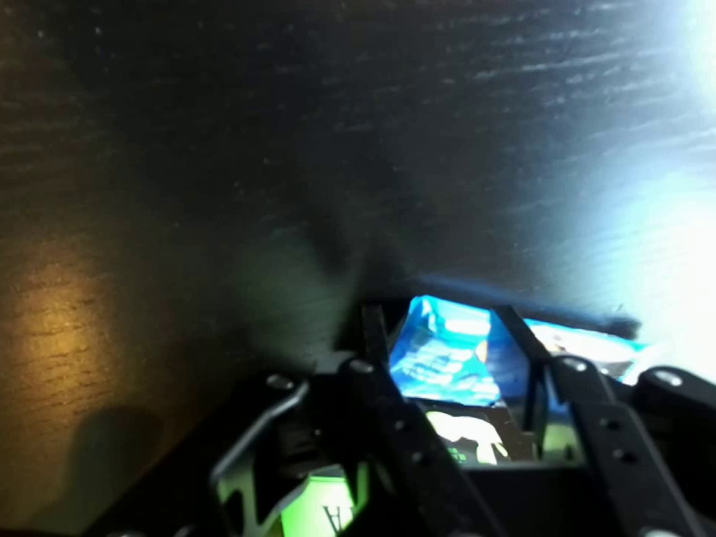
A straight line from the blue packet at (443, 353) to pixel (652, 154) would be 94 mm long.
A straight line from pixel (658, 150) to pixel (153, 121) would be 155 mm long.
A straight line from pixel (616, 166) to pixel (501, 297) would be 58 mm long.
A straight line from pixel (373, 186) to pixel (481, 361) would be 79 mm long.
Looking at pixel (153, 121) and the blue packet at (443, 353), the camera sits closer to pixel (153, 121).
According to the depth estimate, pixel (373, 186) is 156 mm from the camera.
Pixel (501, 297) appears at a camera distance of 202 mm.
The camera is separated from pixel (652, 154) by 182 mm.
